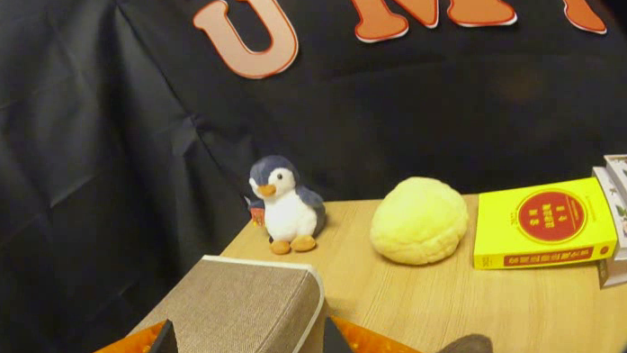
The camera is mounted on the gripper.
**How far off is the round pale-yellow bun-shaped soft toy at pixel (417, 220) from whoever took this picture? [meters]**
0.44 m.

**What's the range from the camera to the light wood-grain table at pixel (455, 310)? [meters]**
0.36 m.

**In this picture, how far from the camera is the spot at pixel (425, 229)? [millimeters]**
432 mm.

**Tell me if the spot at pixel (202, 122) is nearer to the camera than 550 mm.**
No.

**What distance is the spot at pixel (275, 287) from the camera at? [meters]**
0.30 m.

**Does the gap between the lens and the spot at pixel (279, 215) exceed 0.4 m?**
Yes.

